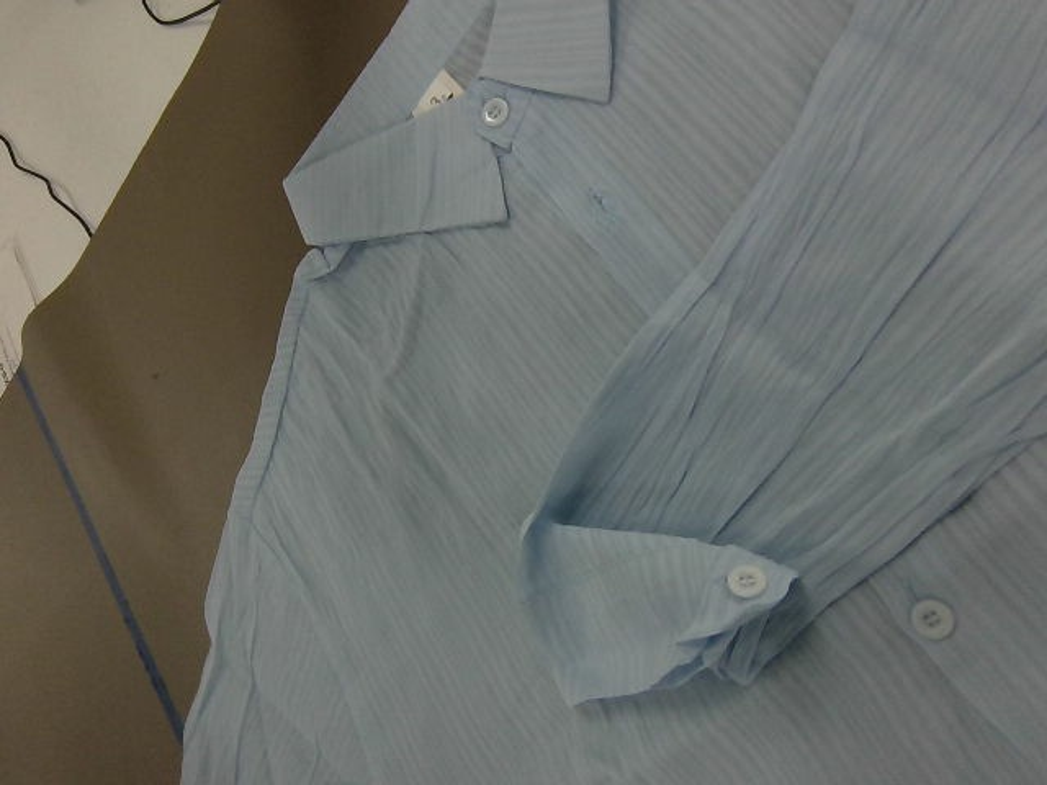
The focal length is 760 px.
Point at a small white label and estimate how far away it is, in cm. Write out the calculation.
Pixel: (445, 89)
Edge pixels: (415, 117), (454, 79)
Size in the image = sqrt((454 - 415)^2 + (117 - 79)^2) = 54 px
Real size: about 2.5 cm
Depth = focal length * real size / size in the image = 760 * 2.5 / 54 = 35.2 cm
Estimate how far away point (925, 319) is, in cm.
24.4
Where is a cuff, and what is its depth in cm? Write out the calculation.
Pixel: (633, 612)
Edge pixels: (639, 692), (663, 535)
Size in the image = sqrt((663 - 639)^2 + (692 - 535)^2) = 159 px
Real size: about 6.0 cm
Depth = focal length * real size / size in the image = 760 * 6.0 / 159 = 28.7 cm
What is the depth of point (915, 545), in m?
0.247
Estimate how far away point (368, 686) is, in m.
0.374
